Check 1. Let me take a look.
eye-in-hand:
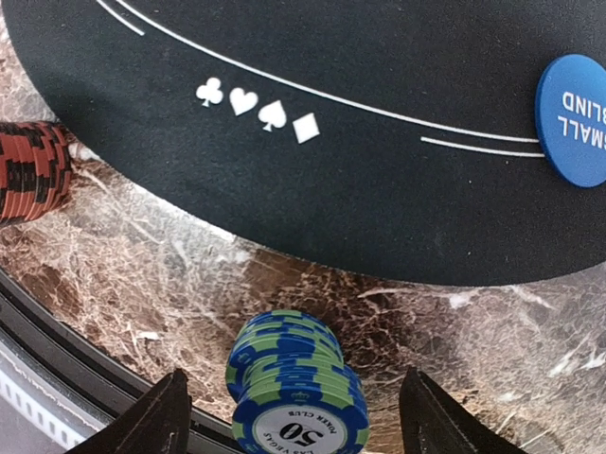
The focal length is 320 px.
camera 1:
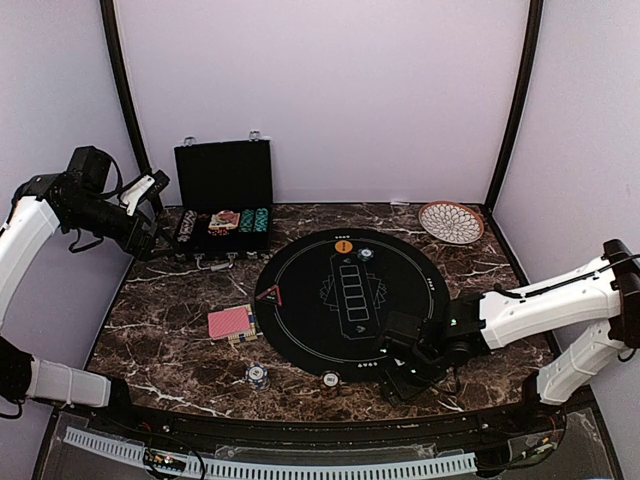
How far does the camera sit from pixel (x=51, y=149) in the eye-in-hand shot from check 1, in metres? About 0.094 m.
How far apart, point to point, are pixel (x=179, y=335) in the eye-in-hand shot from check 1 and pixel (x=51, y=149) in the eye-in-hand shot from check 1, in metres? About 0.087 m.
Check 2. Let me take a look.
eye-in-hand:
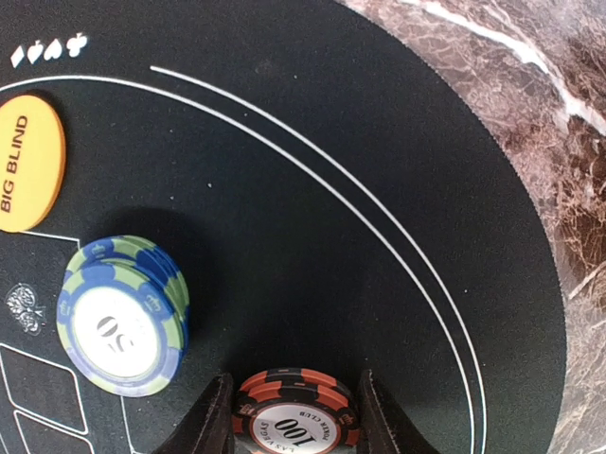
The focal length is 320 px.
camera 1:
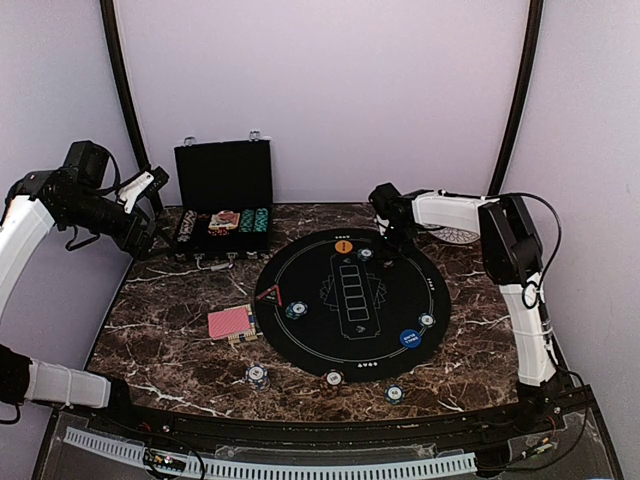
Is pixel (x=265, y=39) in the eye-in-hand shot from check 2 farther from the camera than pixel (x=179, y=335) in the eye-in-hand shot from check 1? No.
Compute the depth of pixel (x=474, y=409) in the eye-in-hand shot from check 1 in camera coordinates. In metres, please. About 0.116 m.
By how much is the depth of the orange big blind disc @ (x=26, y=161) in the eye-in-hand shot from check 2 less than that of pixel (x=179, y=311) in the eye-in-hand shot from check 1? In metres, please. 0.032 m.
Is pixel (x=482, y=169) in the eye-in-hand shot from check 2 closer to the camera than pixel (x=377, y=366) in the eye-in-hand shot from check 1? Yes.
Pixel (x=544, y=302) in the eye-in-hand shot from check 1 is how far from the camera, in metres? About 0.101 m.
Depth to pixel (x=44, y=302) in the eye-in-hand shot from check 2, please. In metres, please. About 0.090 m.
